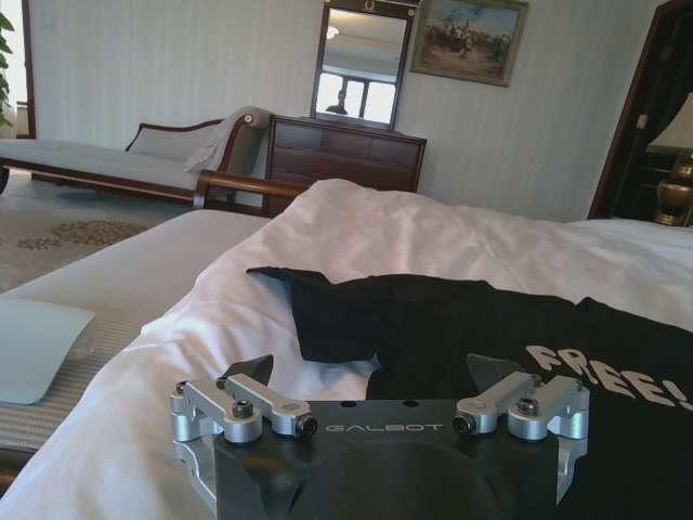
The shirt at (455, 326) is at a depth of 49.1 cm.
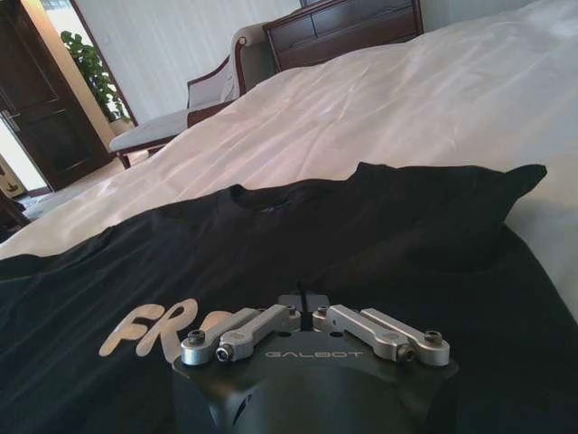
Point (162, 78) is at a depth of 388.3 cm.
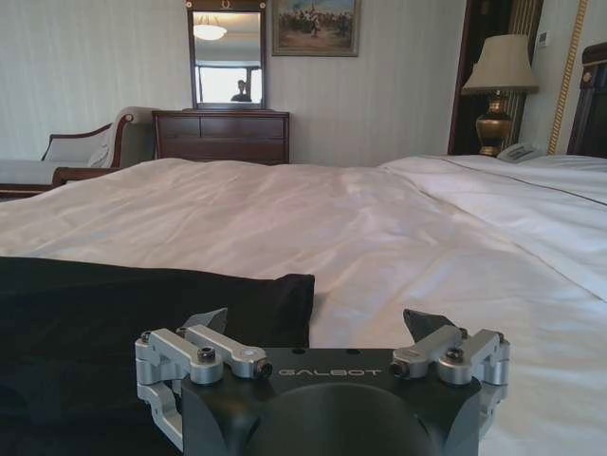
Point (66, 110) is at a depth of 360.4 cm.
